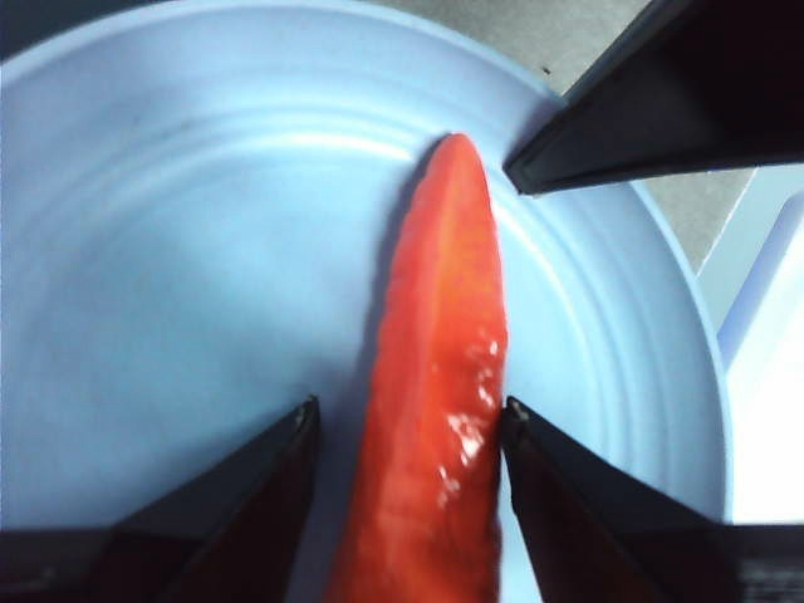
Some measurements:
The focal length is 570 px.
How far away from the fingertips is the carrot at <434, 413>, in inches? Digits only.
0.4
